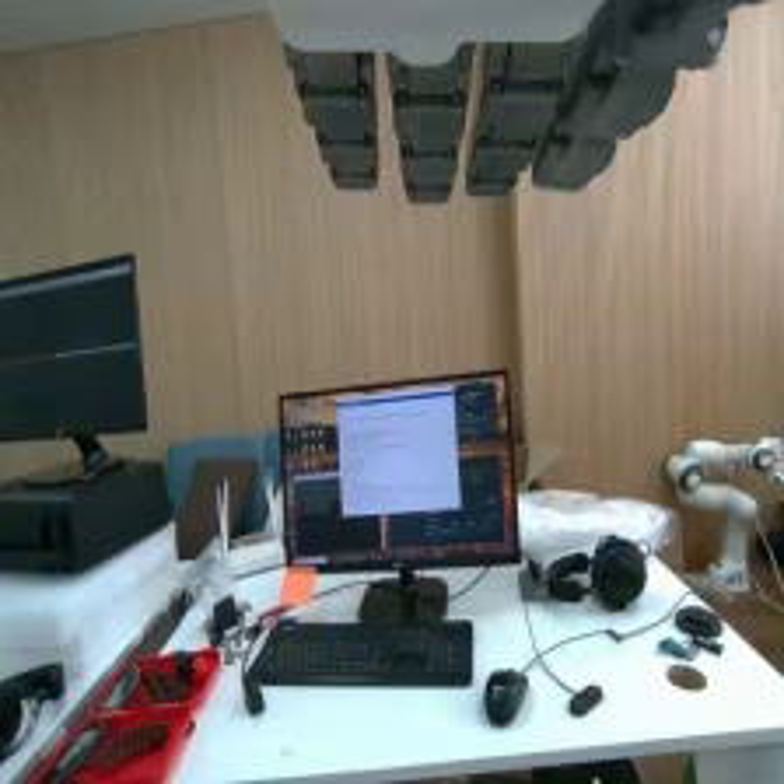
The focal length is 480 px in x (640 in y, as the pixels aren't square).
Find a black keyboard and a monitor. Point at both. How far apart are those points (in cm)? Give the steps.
Black keyboard: at (295, 656), depth ≈ 96.6 cm
Monitor: at (404, 477), depth ≈ 108.8 cm
Gap across the image ≈ 33.8 cm
Depth gap = 108.8 - 96.6 = 12.2 cm
Distance = √(gap across the image² + depth gap²) = √(33.8² + 12.2²) = 35.9 cm
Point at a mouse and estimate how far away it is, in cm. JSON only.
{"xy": [505, 691], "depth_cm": 78.3}
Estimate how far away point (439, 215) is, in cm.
270.2
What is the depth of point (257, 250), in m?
2.721
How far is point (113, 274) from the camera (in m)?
1.149
